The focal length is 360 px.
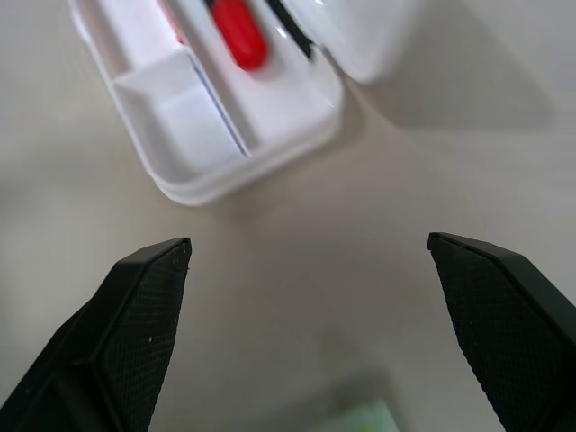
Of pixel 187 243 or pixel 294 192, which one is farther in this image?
pixel 294 192

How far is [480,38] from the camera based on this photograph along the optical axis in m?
0.169

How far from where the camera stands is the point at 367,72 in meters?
0.162

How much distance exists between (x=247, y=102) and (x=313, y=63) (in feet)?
0.120

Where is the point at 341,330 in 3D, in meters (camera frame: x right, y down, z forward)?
(0.021, 0.042, 0.129)

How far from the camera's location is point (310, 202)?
0.152 m

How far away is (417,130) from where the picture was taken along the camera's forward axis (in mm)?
159

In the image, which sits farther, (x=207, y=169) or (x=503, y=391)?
(x=207, y=169)

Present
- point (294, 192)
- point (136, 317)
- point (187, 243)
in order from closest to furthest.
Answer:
point (136, 317) < point (187, 243) < point (294, 192)

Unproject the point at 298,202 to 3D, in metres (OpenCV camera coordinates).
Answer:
(0.006, -0.005, 0.152)

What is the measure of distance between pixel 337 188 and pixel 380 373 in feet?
0.243

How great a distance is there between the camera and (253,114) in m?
0.166

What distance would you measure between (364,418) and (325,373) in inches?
0.75

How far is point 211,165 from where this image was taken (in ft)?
0.528

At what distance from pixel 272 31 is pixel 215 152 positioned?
70 mm

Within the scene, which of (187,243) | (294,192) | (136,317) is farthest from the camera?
(294,192)

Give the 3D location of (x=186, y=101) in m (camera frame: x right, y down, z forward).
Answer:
(-0.047, -0.056, 0.172)

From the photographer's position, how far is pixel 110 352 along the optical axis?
57 mm

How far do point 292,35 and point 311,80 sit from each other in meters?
0.026

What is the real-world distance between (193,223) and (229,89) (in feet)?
0.225

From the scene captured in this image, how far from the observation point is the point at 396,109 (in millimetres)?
162

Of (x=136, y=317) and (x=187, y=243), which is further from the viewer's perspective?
(x=187, y=243)

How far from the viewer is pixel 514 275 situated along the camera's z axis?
2.71 inches
